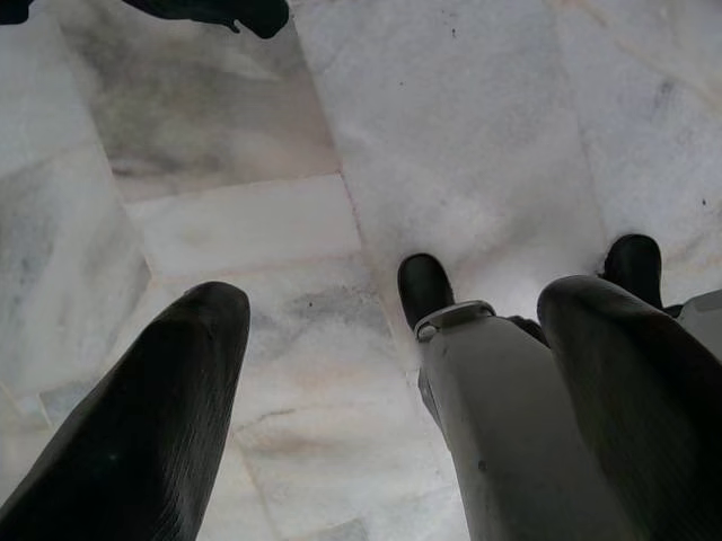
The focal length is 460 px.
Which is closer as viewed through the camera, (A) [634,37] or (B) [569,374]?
(B) [569,374]

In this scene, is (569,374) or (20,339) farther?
(20,339)

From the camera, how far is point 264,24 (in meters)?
0.567

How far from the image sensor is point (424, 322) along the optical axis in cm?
36.6

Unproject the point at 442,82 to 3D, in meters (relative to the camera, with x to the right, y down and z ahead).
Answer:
(0.101, -0.247, 0.599)

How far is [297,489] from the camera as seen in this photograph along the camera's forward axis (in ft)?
2.233

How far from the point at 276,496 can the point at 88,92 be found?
25.12 inches

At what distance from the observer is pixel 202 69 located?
611 millimetres

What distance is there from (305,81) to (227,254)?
25.5 cm

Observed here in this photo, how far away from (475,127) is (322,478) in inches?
21.32

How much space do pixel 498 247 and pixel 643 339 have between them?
0.567 metres

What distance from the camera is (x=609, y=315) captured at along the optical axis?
7.8cm

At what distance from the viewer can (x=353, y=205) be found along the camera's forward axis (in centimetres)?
62.0

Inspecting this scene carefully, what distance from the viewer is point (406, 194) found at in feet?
2.020

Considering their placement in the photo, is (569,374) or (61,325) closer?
(569,374)

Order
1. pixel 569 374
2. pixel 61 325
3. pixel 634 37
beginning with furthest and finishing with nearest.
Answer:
pixel 61 325 > pixel 634 37 > pixel 569 374

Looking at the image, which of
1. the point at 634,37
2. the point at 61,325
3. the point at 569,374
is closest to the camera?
the point at 569,374

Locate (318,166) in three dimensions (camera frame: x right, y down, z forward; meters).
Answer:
(-0.063, -0.141, 0.616)

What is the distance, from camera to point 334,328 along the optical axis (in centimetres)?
64.2

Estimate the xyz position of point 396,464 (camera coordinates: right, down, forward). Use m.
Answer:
(0.045, 0.280, 0.664)

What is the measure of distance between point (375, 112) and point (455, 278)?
247 millimetres

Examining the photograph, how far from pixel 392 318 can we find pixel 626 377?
56.6 centimetres

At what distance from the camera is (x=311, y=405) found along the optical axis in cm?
66.0
